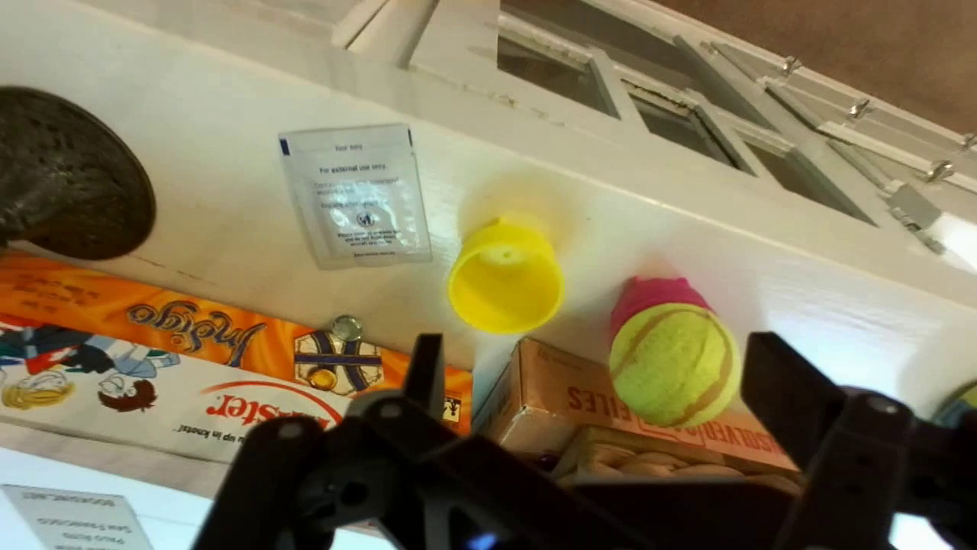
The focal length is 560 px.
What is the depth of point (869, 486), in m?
0.086
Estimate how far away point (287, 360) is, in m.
0.315
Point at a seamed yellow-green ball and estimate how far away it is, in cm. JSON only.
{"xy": [675, 367], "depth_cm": 25.7}
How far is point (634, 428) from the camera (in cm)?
32.2
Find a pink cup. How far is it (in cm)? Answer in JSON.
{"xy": [651, 296], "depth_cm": 28.8}
